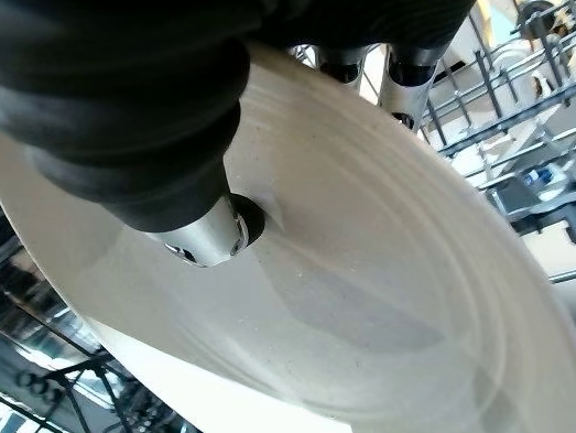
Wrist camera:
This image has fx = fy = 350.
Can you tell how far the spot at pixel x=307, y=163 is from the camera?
11 centimeters

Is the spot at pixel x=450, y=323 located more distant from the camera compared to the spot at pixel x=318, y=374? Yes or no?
no

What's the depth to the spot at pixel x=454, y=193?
8 centimeters

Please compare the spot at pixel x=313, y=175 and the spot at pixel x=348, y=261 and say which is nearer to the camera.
the spot at pixel x=313, y=175

